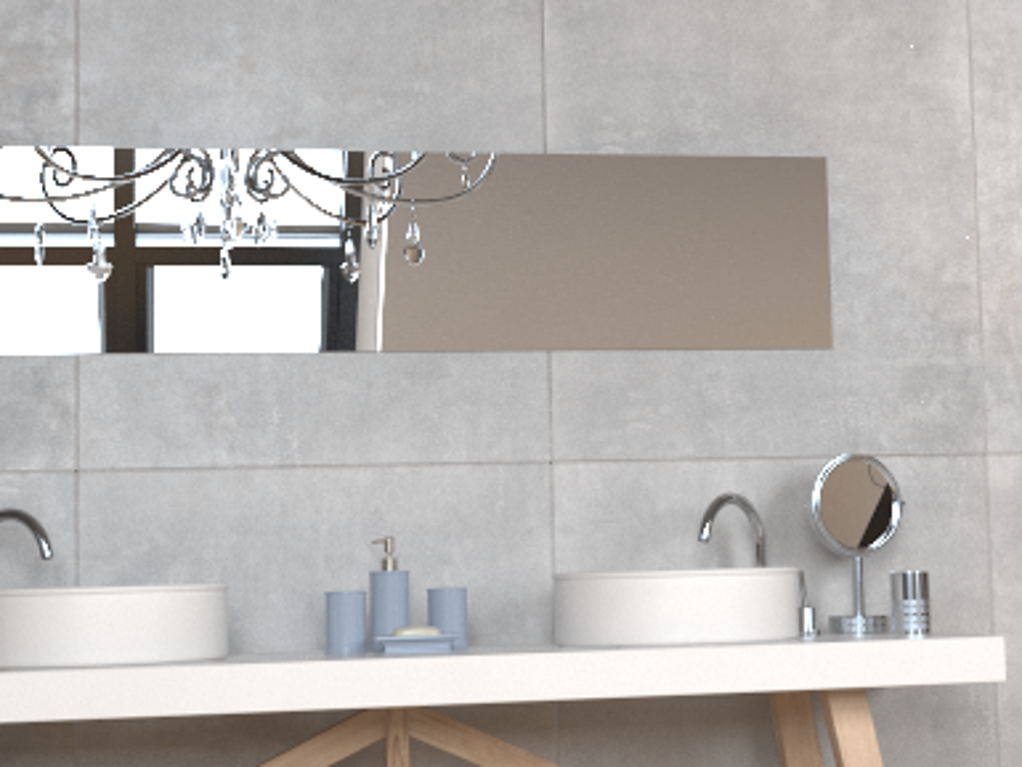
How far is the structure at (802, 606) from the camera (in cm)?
438.2
